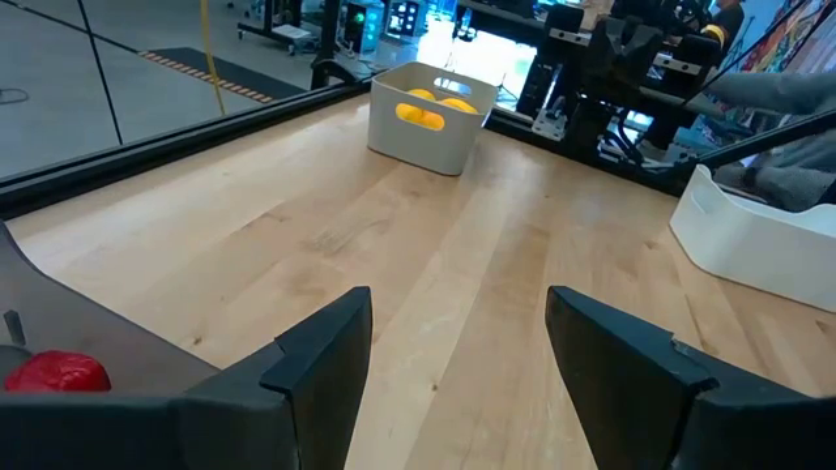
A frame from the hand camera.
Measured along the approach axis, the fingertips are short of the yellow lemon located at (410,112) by 410 millimeters.
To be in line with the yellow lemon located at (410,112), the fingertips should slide 24 millimeters to the left.
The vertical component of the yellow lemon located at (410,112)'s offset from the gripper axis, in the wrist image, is 27 millimeters up.
